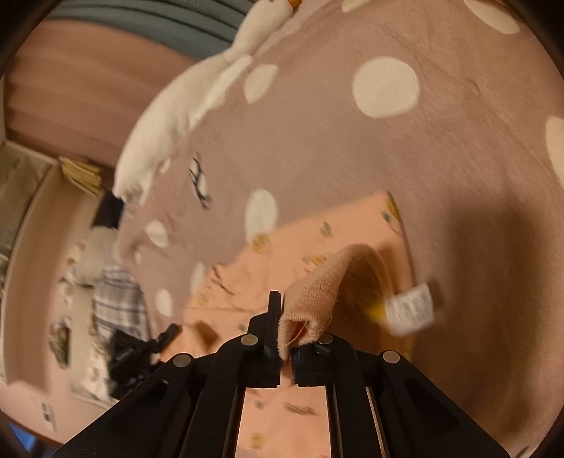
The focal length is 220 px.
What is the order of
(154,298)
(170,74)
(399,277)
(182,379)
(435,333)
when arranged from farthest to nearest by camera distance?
1. (170,74)
2. (154,298)
3. (399,277)
4. (435,333)
5. (182,379)

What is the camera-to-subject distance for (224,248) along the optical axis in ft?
1.063

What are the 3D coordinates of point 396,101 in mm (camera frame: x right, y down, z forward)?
(96, -119, 135)

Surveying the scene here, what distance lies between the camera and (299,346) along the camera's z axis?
0.081 m

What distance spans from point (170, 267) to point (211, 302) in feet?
0.733

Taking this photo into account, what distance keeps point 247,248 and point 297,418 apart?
19.9 centimetres

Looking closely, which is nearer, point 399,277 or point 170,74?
point 399,277

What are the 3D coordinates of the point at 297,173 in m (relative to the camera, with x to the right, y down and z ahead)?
(0.017, -0.072, 0.217)

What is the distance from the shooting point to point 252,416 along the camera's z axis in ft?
0.571

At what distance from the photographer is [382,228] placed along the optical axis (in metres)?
0.136

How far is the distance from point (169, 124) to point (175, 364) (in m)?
0.538

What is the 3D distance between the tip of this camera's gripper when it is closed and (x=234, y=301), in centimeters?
15.7

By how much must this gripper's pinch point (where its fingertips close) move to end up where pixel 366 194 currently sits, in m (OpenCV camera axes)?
(0.063, -0.074, 0.025)

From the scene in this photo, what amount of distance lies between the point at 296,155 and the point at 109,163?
1605 mm

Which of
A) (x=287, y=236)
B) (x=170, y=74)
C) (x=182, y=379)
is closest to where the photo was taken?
(x=182, y=379)

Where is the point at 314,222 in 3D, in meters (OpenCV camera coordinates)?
(0.029, -0.018, 0.187)

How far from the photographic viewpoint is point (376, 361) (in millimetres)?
71

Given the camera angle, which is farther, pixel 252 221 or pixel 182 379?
pixel 252 221

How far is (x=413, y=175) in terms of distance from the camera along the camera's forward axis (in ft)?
0.407

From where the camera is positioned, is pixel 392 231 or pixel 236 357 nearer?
pixel 236 357

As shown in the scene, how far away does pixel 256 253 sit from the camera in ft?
0.820

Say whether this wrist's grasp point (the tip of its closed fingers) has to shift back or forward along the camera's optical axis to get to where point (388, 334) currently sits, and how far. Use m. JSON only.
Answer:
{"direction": "back", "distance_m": 0.021}

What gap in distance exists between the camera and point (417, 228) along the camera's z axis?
116 millimetres

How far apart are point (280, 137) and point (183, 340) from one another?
309 millimetres

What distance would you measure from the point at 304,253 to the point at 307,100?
162 mm

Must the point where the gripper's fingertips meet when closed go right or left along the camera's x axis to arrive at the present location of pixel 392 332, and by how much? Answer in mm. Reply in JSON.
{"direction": "right", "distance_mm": 63}

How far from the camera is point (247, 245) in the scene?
276mm
